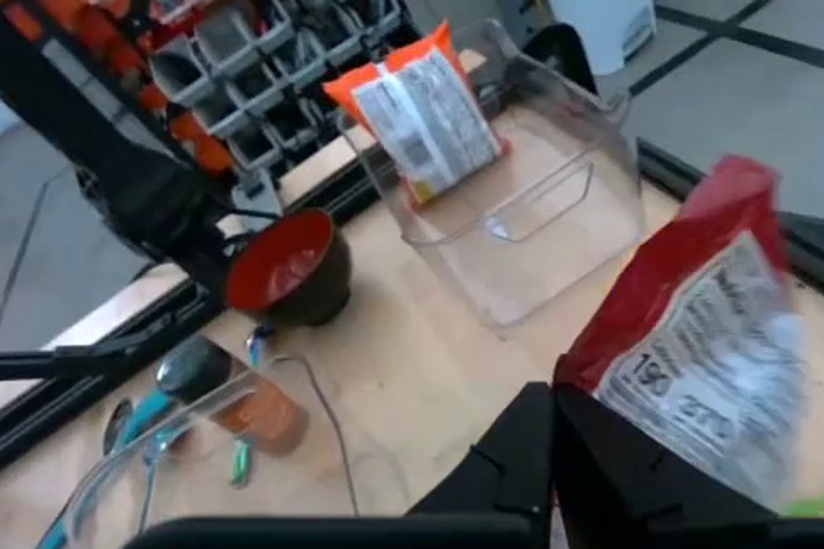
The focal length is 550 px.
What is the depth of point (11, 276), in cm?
320.1
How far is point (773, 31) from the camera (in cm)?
185.4
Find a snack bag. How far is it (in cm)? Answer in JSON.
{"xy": [403, 96], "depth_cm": 46.2}
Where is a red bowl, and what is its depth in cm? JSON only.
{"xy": [301, 238], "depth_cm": 49.7}
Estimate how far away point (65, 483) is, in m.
0.504
